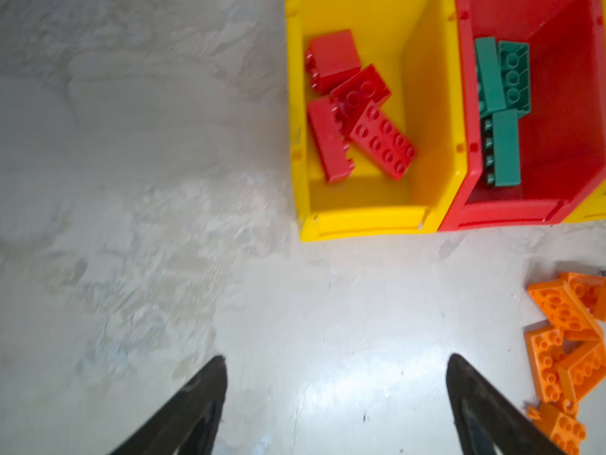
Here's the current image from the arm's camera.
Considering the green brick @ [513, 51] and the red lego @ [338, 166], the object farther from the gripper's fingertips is the green brick.
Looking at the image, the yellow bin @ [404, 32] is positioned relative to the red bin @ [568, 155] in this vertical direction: up.
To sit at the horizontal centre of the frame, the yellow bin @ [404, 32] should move left.
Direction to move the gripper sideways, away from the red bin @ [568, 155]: left.
